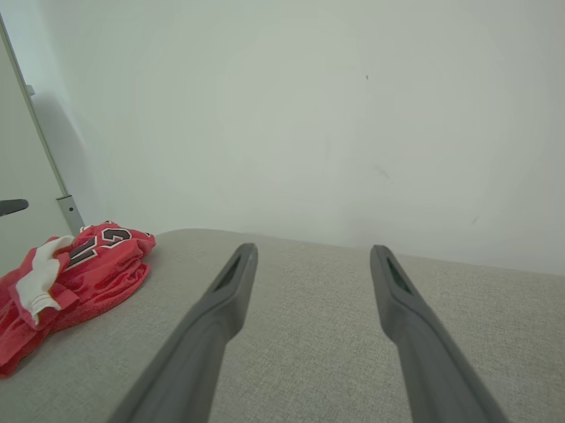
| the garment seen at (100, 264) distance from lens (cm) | 37.1 |
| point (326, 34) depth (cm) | 46.9 |
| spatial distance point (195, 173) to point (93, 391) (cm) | 59.3 |
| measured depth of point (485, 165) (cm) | 40.6 |
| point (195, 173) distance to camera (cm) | 77.6 |
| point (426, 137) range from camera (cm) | 43.9 |
